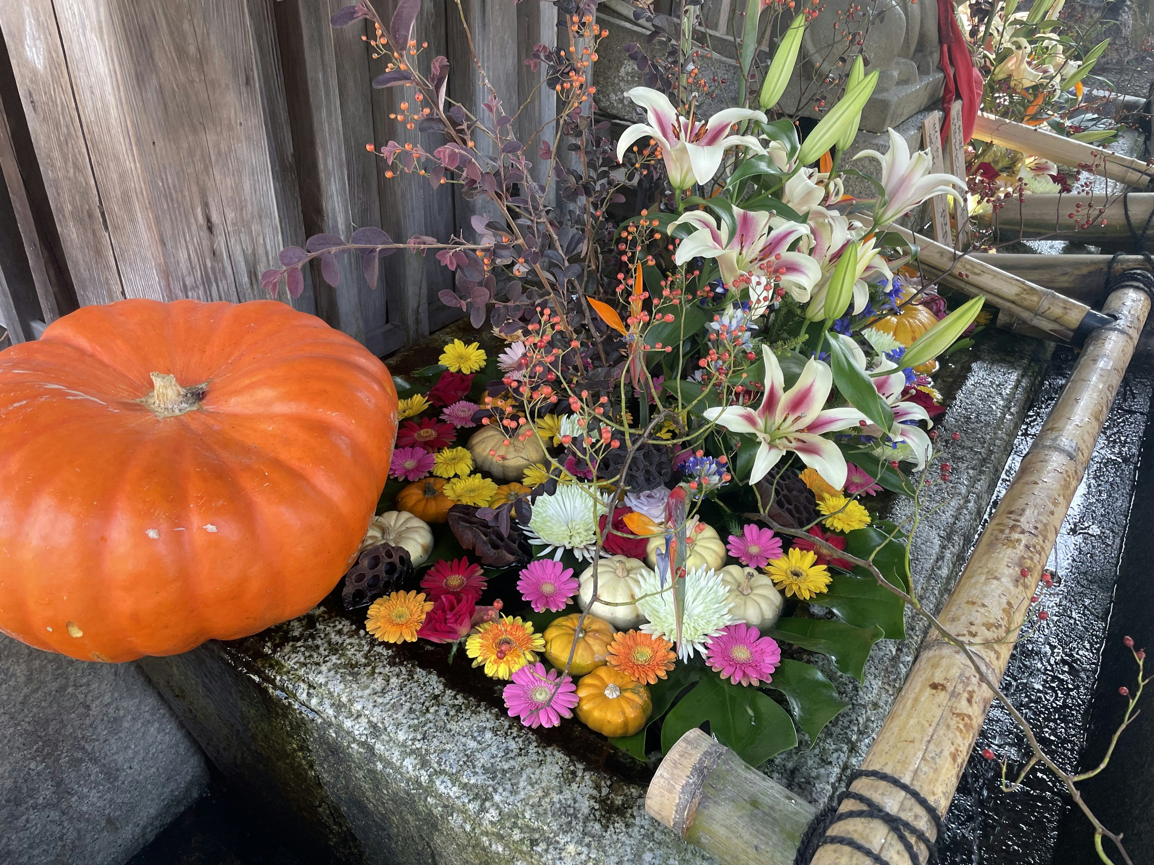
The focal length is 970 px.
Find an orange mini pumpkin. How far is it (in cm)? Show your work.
Position in the image: (613, 702)
Opposite edges: (577, 684), (648, 720)
Size in the image = √((648 − 577)² + (720 − 684)²) = 80 px
Physical size ≈ 7.7 cm
Distance from the camera = focal length × physical size ÷ size in the image = 970 × 7.7 ÷ 80 = 93.4 cm
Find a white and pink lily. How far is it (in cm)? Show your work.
Position in the image: (793, 421)
Opposite edges: (706, 408), (845, 458)
Size in the image = √((845 − 706)² + (458 − 408)²) = 148 px
Physical size ≈ 13.9 cm
Distance from the camera = focal length × physical size ÷ size in the image = 970 × 13.9 ÷ 148 = 91.1 cm
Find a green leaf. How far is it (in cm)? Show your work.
Position in the image: (732, 720)
Opposite edges: (673, 707), (796, 734)
Size in the image = √((796 − 673)² + (734 − 707)²) = 126 px
Physical size ≈ 12.3 cm
Distance from the camera = focal length × physical size ÷ size in the image = 970 × 12.3 ÷ 126 = 94.7 cm
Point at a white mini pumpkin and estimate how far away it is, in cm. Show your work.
Position in the image: (695, 544)
Opposite edges: (645, 548), (724, 546)
Size in the image = √((724 − 645)² + (548 − 546)²) = 79 px
Physical size ≈ 8.6 cm
Distance from the camera = focal length × physical size ÷ size in the image = 970 × 8.6 ÷ 79 = 105.6 cm
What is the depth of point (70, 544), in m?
0.88
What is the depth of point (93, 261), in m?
1.15
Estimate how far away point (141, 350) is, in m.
1.03
